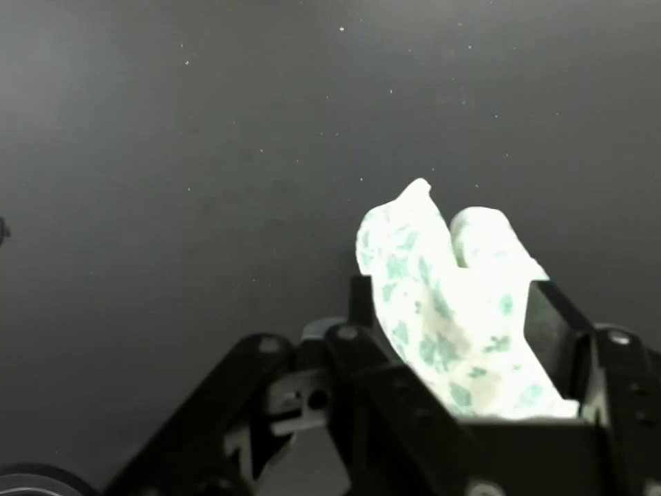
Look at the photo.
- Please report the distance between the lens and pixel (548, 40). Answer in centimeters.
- 39 cm
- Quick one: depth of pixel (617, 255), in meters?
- 0.42 m
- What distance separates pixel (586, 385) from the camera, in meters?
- 0.12 m
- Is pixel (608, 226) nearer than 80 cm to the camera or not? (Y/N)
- Y
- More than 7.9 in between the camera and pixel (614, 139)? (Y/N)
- Y
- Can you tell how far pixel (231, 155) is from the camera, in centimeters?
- 41 cm
